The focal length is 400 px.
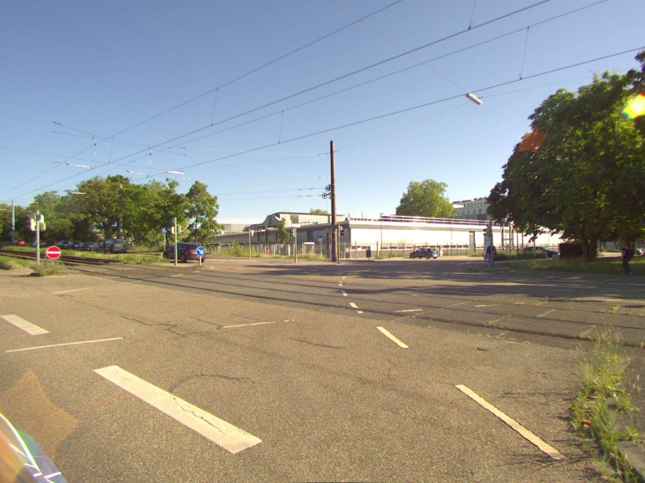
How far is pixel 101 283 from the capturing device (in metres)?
17.1

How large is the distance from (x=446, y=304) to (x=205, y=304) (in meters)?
6.15

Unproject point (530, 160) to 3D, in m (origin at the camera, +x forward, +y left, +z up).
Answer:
(27.62, -14.62, 5.55)

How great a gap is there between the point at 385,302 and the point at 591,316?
4603 mm

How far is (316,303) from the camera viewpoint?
1057cm

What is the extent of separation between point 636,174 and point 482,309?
1725 centimetres

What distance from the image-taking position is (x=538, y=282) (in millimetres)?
17559

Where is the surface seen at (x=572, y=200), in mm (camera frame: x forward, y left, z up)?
(24067, -15369, 2442)

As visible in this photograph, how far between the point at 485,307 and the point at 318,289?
613 cm

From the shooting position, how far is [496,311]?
887cm

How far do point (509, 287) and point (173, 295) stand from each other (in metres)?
11.9

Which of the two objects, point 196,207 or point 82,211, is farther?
point 82,211

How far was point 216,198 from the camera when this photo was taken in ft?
187

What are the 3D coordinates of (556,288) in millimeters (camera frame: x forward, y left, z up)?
(14483, -8632, -1682)

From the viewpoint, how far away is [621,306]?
922 cm

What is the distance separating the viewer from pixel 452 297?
11.4 m

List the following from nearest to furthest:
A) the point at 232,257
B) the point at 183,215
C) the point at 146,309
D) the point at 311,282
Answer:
the point at 146,309 < the point at 311,282 < the point at 232,257 < the point at 183,215

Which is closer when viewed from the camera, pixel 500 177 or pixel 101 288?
pixel 101 288

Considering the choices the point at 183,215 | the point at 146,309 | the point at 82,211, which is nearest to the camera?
the point at 146,309

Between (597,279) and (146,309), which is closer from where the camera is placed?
(146,309)

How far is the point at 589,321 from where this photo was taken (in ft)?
24.6

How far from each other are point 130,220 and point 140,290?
2355 inches

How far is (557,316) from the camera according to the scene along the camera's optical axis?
314 inches
